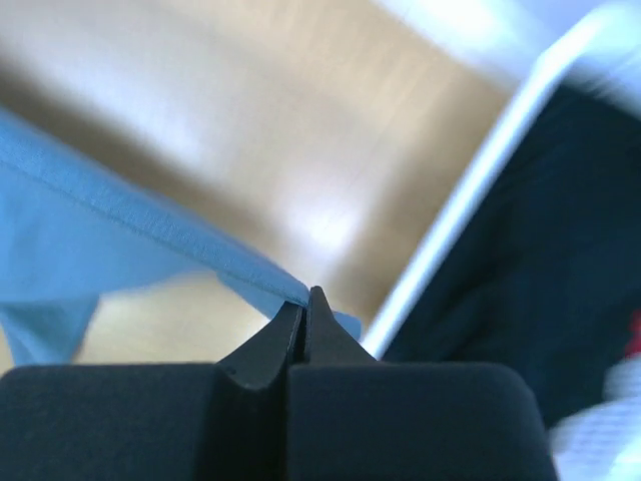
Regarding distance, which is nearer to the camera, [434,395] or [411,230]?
[434,395]

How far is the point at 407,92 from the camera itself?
0.382 metres

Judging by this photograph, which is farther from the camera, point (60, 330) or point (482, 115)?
point (482, 115)

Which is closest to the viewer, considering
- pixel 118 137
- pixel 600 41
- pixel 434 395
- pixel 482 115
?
pixel 434 395

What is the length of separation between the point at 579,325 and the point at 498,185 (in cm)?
14.8

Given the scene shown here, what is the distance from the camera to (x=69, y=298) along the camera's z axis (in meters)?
0.356

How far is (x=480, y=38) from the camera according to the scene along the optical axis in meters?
0.386

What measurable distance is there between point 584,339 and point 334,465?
0.406 metres

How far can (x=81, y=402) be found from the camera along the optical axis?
0.033m

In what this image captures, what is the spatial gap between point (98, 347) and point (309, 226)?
0.227 meters

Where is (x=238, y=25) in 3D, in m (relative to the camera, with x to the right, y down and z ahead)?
(-0.076, -0.197, 0.355)

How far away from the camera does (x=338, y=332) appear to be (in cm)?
9.8

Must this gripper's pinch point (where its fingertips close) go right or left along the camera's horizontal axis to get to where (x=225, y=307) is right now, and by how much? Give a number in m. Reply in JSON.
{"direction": "left", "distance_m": 0.087}

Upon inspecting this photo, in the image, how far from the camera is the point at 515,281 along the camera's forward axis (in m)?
0.340

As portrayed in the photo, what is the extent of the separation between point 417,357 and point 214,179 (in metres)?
0.242

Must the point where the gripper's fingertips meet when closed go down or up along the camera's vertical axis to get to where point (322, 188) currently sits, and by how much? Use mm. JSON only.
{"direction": "up", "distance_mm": 71}

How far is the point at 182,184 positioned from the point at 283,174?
0.305 ft

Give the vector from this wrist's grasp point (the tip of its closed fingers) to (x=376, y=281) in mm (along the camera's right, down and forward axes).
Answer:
(59, 18, 247)

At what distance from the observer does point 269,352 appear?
86 mm

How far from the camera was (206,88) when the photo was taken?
357 millimetres

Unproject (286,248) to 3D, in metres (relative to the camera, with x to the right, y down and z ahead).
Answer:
(-0.034, 0.004, 0.381)

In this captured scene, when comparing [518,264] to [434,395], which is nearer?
[434,395]

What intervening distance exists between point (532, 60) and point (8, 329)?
0.558 m

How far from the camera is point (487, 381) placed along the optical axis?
33 millimetres

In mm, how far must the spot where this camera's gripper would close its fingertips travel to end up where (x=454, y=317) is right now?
232

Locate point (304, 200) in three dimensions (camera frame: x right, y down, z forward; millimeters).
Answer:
(-17, -40, 378)

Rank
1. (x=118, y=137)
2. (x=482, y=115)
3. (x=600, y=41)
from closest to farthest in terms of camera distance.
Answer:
(x=600, y=41) < (x=118, y=137) < (x=482, y=115)
